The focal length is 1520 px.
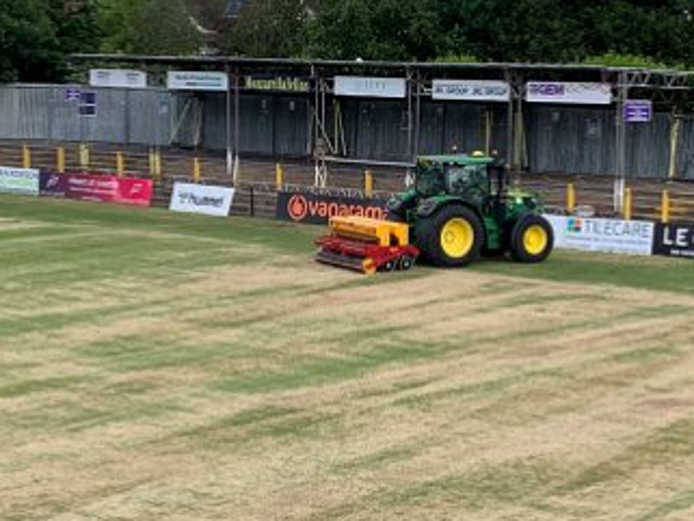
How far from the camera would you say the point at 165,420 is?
1799cm

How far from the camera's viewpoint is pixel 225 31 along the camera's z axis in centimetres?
7786

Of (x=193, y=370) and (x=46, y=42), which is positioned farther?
(x=46, y=42)

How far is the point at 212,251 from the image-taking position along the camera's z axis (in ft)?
109

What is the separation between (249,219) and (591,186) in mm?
10928

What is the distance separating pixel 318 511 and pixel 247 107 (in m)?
41.4

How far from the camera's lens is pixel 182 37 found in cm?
6890

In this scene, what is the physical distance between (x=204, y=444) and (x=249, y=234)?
2021 cm

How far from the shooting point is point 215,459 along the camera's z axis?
16278 millimetres

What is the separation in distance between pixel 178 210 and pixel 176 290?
49.4 feet

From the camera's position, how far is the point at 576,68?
38605 mm

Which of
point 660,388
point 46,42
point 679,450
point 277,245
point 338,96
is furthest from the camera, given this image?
point 46,42

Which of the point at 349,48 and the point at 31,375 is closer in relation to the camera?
the point at 31,375

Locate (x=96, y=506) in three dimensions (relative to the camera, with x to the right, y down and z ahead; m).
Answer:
(-2.39, 2.34, 14.56)

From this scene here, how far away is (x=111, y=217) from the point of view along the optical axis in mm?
40770

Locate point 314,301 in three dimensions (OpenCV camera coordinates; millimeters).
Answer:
(-567, 716, 26683)

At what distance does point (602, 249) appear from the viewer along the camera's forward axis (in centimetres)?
3503

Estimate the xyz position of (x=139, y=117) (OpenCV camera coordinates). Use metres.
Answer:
(-7.76, -5.34, 56.86)

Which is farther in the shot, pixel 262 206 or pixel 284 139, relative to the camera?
pixel 284 139

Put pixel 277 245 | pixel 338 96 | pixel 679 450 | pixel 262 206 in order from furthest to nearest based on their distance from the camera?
pixel 338 96, pixel 262 206, pixel 277 245, pixel 679 450

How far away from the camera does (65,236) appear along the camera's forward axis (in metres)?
35.9

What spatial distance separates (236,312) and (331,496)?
10733mm

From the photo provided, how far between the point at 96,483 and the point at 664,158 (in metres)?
34.1
